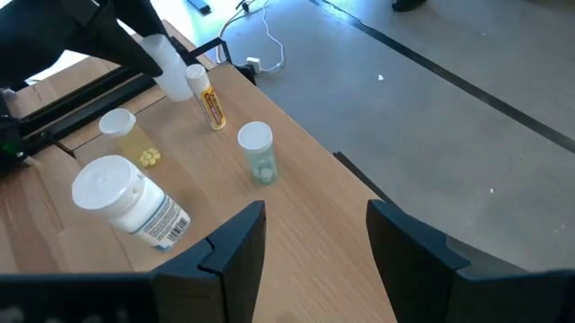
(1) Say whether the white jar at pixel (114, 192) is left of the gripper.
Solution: yes
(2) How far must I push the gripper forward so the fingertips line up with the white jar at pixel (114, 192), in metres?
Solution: approximately 0.065 m
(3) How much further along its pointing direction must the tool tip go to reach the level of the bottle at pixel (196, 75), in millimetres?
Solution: approximately 160 mm
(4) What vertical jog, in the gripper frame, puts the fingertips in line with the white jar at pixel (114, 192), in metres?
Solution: down 0.025 m
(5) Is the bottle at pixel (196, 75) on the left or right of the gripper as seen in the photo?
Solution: left
